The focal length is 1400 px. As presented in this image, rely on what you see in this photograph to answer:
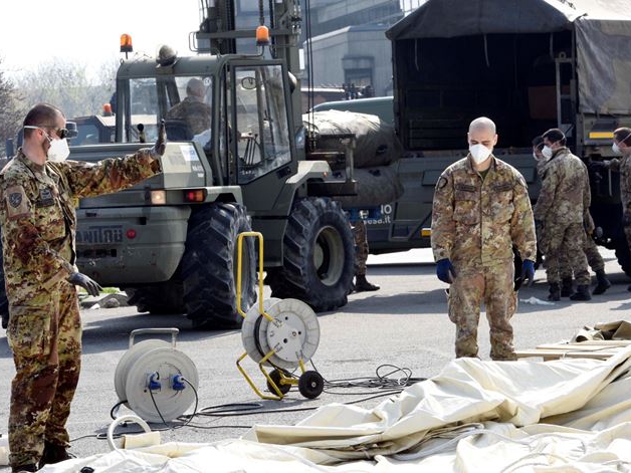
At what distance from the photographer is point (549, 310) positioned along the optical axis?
47.1 feet

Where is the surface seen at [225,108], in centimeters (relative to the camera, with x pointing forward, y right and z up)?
(1449, -93, 132)

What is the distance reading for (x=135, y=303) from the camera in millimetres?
16161

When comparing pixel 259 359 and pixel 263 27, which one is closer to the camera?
pixel 259 359

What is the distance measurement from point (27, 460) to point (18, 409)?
0.89 feet

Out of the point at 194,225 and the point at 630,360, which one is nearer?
the point at 630,360

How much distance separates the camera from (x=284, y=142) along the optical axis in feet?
49.8

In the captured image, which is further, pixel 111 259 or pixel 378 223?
pixel 378 223

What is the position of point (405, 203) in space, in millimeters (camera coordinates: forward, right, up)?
(17947, 1153, 425)

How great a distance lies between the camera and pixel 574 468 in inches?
240

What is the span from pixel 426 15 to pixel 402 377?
8.70m

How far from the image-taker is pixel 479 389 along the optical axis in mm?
7069

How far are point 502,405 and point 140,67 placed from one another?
8722 millimetres

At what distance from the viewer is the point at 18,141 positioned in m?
10.6

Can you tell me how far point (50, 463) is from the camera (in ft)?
24.7

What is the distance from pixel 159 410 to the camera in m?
8.77

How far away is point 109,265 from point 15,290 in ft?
19.4

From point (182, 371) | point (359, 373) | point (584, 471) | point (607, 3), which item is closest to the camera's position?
point (584, 471)

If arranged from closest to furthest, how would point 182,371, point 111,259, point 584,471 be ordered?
point 584,471, point 182,371, point 111,259

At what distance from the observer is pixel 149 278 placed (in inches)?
527

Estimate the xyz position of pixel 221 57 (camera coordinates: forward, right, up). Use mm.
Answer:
(14565, -974, 1855)

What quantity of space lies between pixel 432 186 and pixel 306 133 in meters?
2.10

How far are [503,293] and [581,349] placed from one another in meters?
0.84
